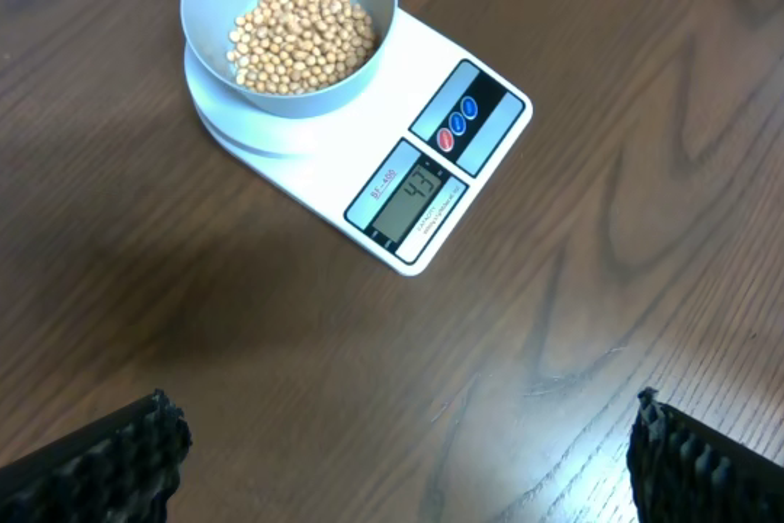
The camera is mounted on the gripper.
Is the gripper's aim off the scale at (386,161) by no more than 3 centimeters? yes
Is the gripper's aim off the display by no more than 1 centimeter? no
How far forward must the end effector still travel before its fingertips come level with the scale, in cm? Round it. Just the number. 23
